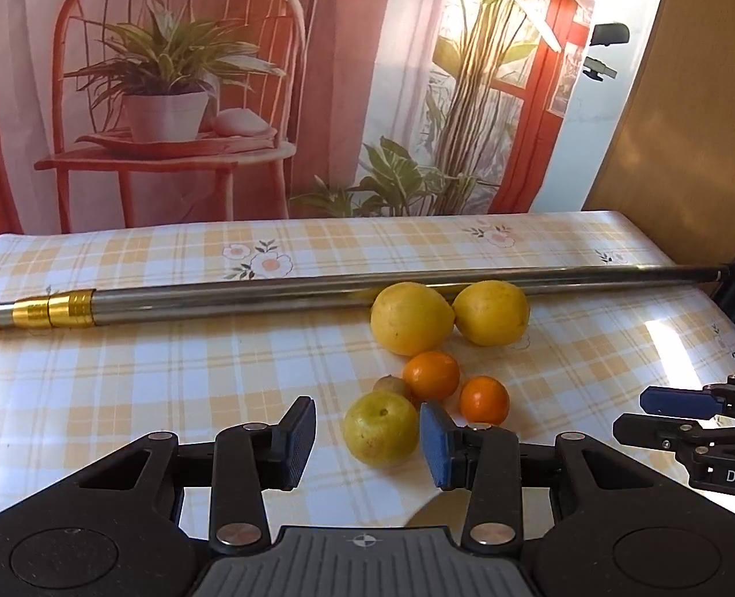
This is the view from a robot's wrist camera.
Which is nearer to us in this shot, pixel [166, 276] or pixel [636, 231]? Use a full sentence.
When pixel [166, 276] and pixel [636, 231] are compared by distance to the camera, the closer is pixel [166, 276].
Which is closest to the camera between pixel [140, 243] and pixel [133, 191]? Use a full sentence.
Comparing how far pixel [140, 243] and pixel [133, 191] are from the camera, the nearer is pixel [140, 243].
Judging by depth only, is pixel [116, 448] nearer to the viewer than pixel [72, 312]? (yes/no)
Yes.
distance from camera to pixel [279, 354]? Answer in centimeters. Use a full sentence.
Looking through the camera, pixel [279, 354] is about 30.9 cm away.
